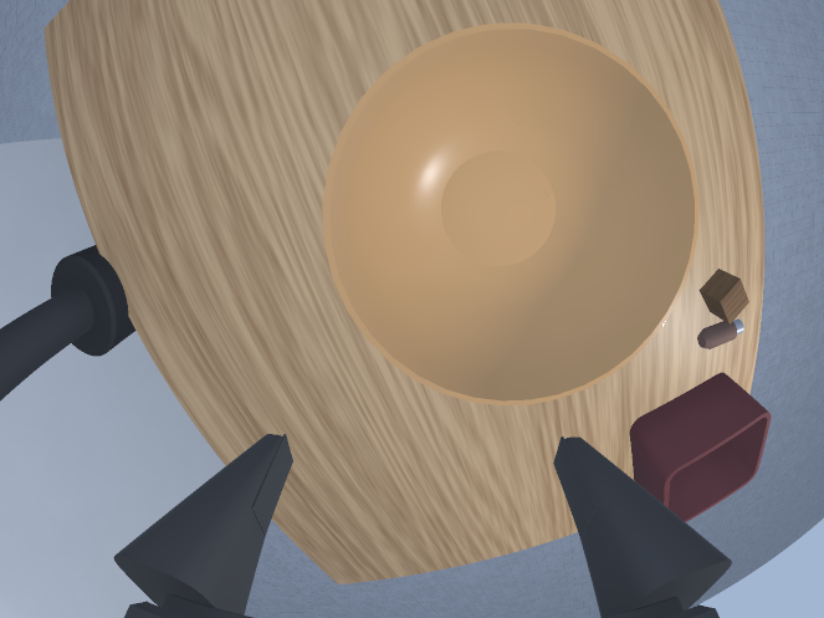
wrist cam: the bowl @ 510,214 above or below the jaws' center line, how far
Up: 52 mm
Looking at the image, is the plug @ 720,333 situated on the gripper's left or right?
Right
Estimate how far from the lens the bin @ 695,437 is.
245 mm
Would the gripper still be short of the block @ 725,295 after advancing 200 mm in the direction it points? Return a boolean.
False
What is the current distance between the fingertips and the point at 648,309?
151 mm
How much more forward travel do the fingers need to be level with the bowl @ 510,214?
146 mm
